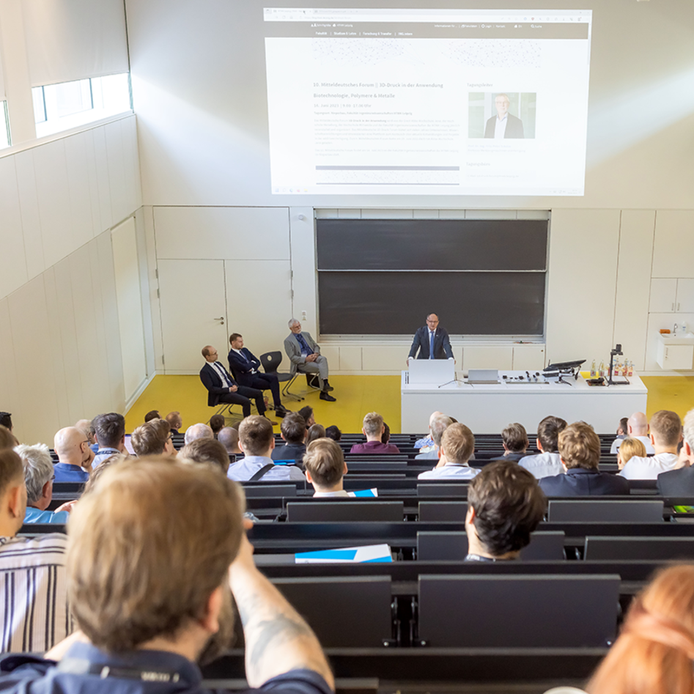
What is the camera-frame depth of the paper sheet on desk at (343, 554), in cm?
293.6
